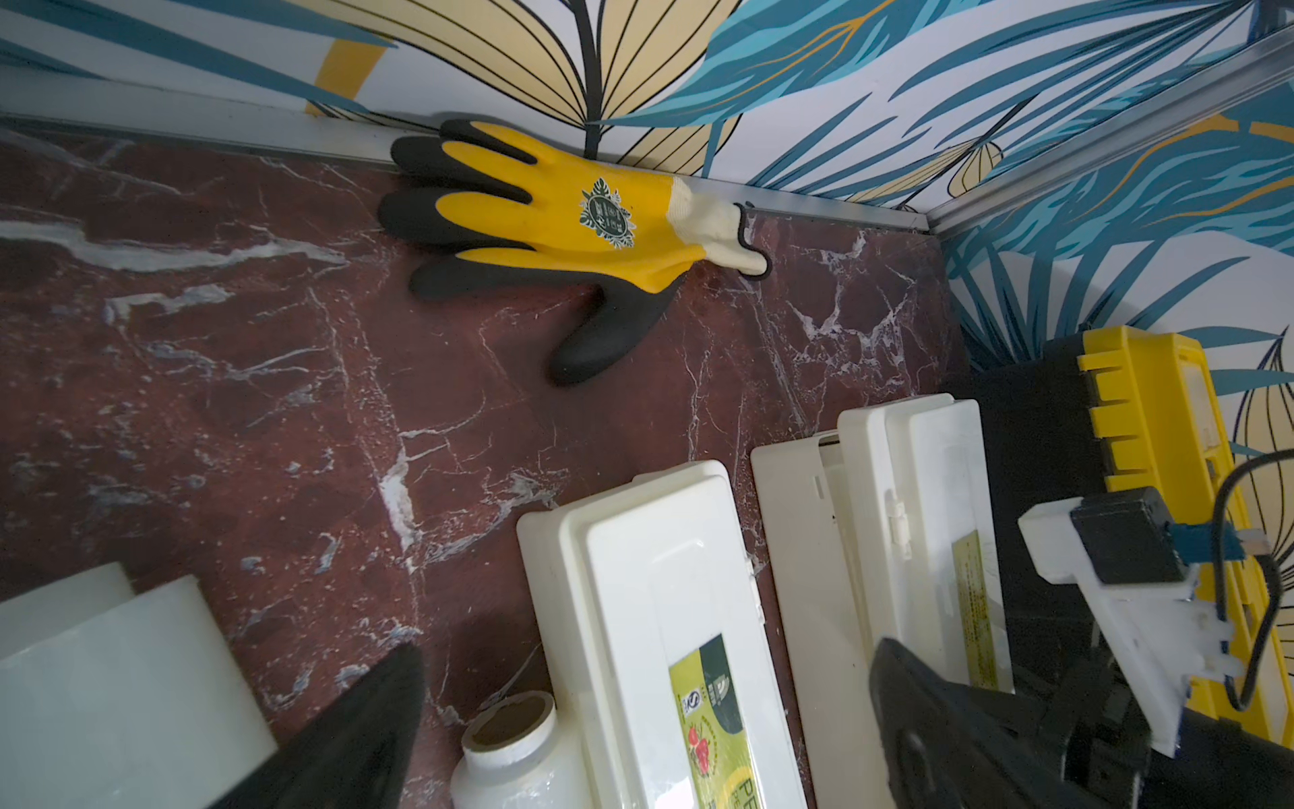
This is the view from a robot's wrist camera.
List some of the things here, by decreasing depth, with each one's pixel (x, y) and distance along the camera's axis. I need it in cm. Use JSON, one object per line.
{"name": "yellow black toolbox", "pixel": [1121, 408], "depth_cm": 37.7}
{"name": "white plastic box", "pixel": [878, 525], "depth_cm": 25.7}
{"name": "yellow black glove", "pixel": [512, 208], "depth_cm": 24.7}
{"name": "white plastic bottle", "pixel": [519, 754], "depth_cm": 18.5}
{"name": "white plastic box", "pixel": [629, 584], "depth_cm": 17.5}

